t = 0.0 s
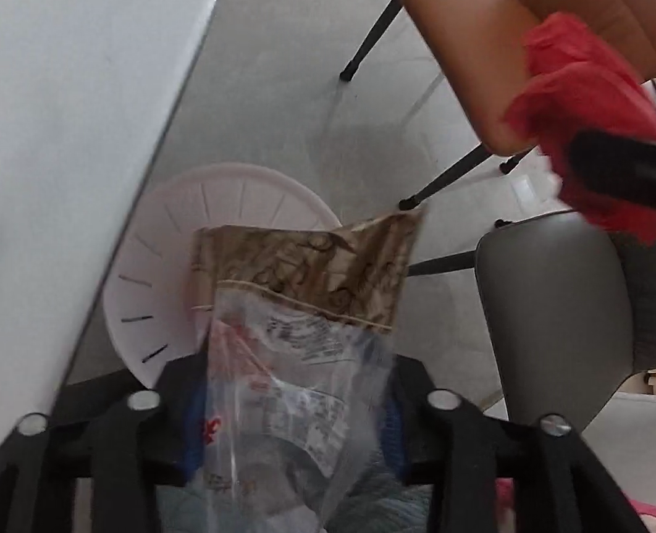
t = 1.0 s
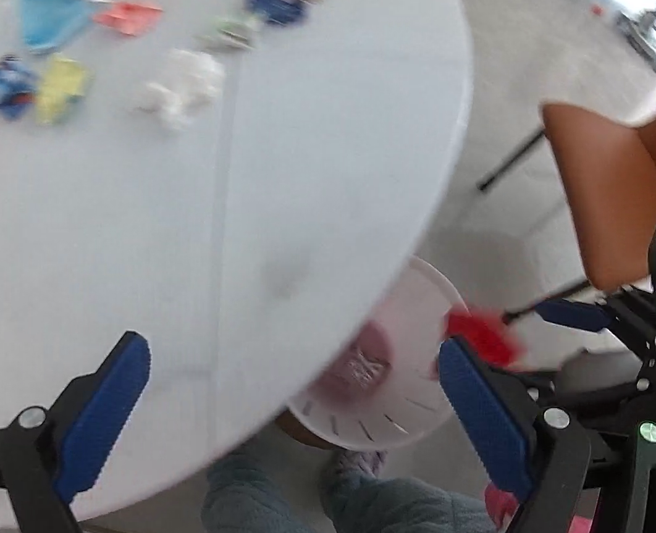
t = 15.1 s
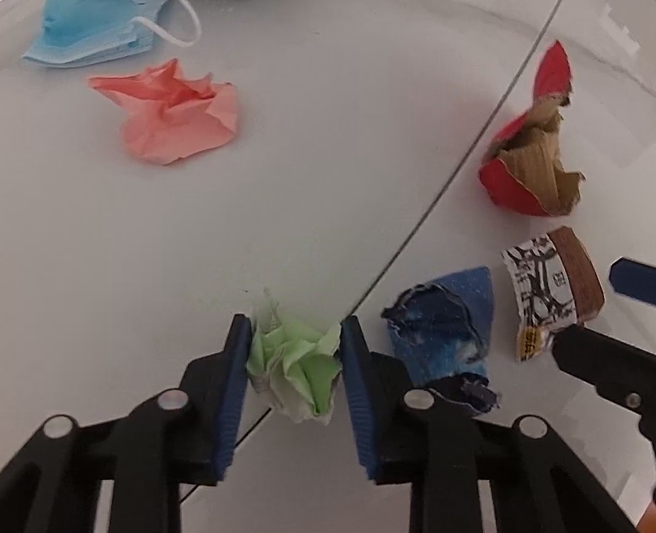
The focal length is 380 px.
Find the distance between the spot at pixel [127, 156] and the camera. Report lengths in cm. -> ~14.8 centimeters
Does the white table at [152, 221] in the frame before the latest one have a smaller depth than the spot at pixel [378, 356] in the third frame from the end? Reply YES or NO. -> NO
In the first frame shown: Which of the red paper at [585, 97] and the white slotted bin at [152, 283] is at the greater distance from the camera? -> The white slotted bin
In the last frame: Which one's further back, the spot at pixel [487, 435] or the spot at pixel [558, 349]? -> The spot at pixel [558, 349]
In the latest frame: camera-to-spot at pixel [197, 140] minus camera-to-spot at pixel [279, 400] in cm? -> ~3.5 centimeters
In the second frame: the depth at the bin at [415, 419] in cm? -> ~47.7 centimeters
